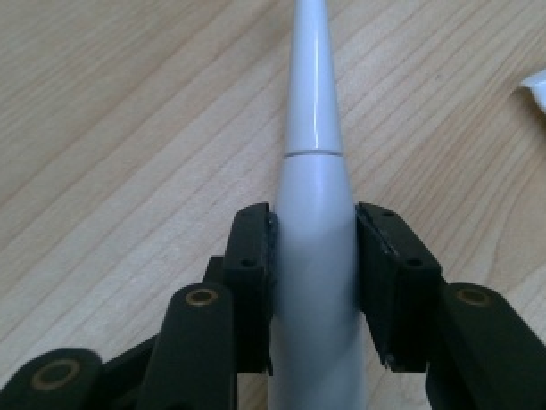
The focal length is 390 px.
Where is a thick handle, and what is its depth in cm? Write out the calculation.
Pixel: (314, 268)
Endpoints: (277, 213), (354, 213)
Size in pixels = 354 - 277 = 77 px
Physical size ≈ 1.8 cm
Distance from the camera = focal length · physical size / size in pixels = 390 · 1.8 / 77 = 9.1 cm
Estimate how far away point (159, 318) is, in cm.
12.0
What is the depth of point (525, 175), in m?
0.13
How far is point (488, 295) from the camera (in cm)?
7.0
